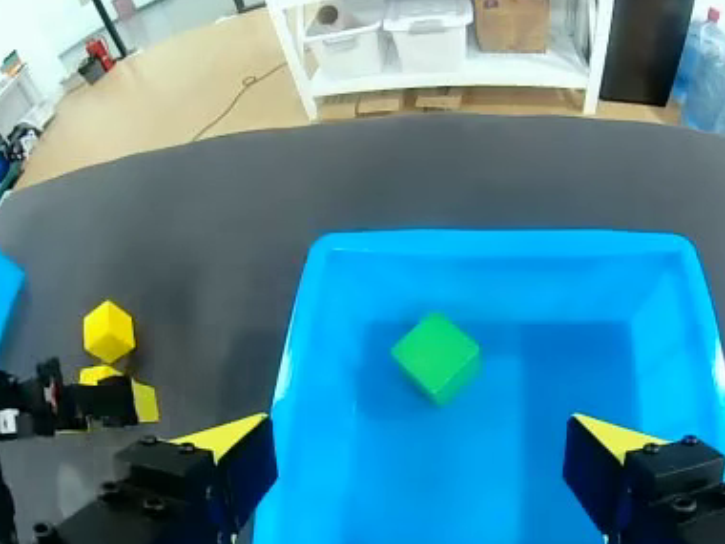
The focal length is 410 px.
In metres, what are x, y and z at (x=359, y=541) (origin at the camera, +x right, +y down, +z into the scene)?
(-0.007, 0.129, 0.164)

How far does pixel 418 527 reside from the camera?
16.1 centimetres

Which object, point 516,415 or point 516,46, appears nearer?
point 516,415

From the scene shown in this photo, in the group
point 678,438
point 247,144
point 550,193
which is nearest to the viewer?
point 678,438

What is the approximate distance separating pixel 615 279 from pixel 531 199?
0.107 meters

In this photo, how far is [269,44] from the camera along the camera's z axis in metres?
2.115

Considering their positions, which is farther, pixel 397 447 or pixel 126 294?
pixel 126 294

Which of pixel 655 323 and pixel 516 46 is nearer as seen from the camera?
pixel 655 323

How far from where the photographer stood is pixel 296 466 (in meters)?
0.139

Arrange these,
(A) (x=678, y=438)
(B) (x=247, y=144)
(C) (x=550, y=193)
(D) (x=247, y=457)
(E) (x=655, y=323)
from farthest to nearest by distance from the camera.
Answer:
(B) (x=247, y=144), (C) (x=550, y=193), (E) (x=655, y=323), (A) (x=678, y=438), (D) (x=247, y=457)

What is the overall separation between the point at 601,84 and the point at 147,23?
3.691 m

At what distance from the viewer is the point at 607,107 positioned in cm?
121.5

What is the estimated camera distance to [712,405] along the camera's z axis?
3.91 inches

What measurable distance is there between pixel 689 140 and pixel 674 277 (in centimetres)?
20.7

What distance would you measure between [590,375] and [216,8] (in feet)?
11.971

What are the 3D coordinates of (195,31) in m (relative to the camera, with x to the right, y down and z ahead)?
(-1.514, -2.007, 2.785)

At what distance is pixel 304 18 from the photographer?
4.147ft

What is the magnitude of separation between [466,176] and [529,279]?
127 mm

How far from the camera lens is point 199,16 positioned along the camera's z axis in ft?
9.028

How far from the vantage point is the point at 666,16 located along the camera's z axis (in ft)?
2.833

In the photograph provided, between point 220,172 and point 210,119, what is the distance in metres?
1.715

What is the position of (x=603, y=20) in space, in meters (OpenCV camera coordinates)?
(0.721, -0.826, 0.930)

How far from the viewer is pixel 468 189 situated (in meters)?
0.264
